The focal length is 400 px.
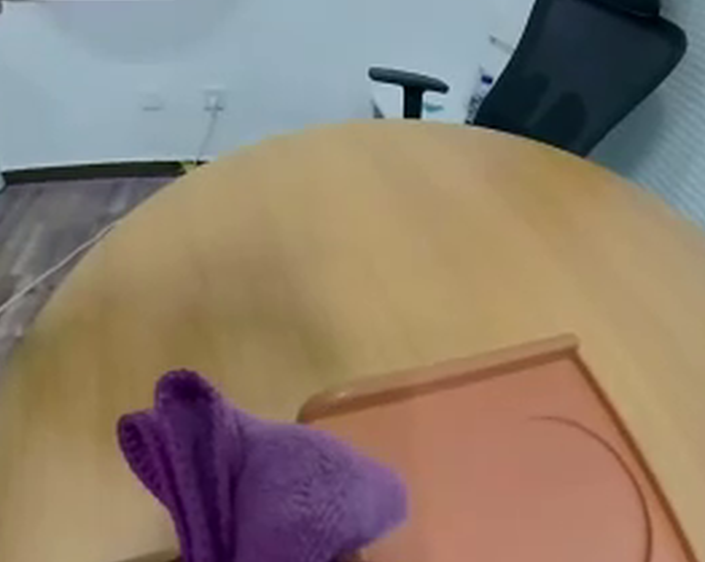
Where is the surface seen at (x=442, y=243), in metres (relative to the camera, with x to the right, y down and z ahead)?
(0.083, -0.035, 0.387)

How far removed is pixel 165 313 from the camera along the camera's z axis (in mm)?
260

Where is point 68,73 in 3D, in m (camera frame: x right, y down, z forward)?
(-1.131, -0.936, 1.397)

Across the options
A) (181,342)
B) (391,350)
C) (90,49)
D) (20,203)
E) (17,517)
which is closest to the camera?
(17,517)

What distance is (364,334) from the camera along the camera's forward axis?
0.283m

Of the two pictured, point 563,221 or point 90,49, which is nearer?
point 563,221

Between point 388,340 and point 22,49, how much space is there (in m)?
1.958

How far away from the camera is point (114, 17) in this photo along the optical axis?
1.310 meters

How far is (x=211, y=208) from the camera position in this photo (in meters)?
0.361

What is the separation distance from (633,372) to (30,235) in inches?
76.31

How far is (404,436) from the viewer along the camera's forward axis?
15.1 cm

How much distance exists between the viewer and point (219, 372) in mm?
234

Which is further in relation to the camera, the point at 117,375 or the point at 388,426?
the point at 117,375

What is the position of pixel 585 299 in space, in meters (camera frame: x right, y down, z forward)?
(0.220, 0.012, 0.376)

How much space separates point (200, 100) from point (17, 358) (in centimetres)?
171.2

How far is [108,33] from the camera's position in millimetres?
1346

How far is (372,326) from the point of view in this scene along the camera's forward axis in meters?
0.290

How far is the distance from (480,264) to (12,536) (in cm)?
39.8

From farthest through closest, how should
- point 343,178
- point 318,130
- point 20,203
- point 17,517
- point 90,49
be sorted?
point 20,203 → point 90,49 → point 318,130 → point 343,178 → point 17,517

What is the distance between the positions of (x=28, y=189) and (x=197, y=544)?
2260mm

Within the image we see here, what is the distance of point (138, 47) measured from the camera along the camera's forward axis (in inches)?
55.89

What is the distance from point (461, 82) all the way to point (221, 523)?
1.967 m
